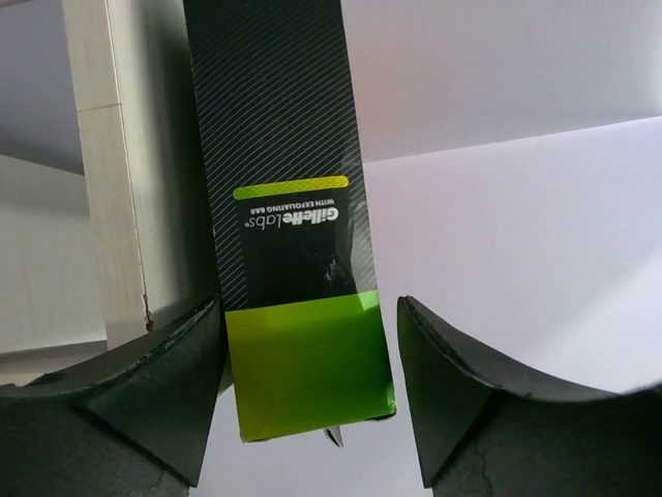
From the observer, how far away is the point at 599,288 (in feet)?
2.238

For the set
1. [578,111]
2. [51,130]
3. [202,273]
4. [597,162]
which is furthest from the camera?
[597,162]

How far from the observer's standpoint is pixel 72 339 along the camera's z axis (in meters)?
0.466

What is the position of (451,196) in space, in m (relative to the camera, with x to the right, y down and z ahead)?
(0.213, -0.099, 0.707)

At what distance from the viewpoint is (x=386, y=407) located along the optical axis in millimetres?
134

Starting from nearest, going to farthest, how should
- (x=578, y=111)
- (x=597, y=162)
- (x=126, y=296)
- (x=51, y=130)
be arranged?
(x=126, y=296) → (x=51, y=130) → (x=578, y=111) → (x=597, y=162)

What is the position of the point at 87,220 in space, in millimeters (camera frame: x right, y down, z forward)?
(-311, -43, 519)

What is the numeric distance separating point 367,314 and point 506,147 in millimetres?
667

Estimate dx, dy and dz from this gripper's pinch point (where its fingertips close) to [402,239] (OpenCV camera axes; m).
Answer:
(0.135, -0.041, 0.568)

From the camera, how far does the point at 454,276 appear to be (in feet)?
2.323

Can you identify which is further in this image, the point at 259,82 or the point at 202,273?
the point at 202,273

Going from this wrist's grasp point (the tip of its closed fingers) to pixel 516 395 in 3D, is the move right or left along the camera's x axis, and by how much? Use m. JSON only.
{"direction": "right", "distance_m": 0.032}

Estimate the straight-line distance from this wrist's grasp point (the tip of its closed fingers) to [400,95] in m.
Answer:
0.379

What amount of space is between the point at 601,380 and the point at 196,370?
783 mm

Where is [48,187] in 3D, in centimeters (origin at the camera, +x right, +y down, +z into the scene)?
(-32.2, -7.5, 46.2)

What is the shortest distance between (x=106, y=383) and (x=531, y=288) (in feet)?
2.416

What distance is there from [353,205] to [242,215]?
0.036 metres

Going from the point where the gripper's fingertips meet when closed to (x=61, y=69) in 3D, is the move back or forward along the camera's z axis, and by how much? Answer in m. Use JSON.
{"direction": "forward", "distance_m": 0.151}

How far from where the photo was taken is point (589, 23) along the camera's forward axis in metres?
0.371

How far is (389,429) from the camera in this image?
0.723 meters

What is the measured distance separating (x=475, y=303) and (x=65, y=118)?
25.04 inches

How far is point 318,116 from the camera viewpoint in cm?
13.4

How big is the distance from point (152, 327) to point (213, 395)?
1.13 inches

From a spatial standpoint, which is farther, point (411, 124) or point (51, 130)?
point (411, 124)

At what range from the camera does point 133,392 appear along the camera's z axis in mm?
74

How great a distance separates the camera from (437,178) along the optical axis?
0.710 metres
